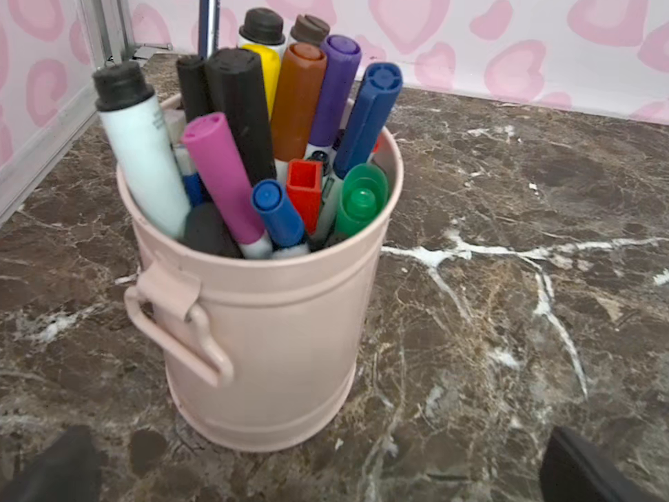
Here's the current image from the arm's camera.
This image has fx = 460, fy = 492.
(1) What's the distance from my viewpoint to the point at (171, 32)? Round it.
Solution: Roughly 45 centimetres.
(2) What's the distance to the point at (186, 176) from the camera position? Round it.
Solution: 14 centimetres from the camera.
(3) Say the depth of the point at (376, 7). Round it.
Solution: About 42 centimetres.
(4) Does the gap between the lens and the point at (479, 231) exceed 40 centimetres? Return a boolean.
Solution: False
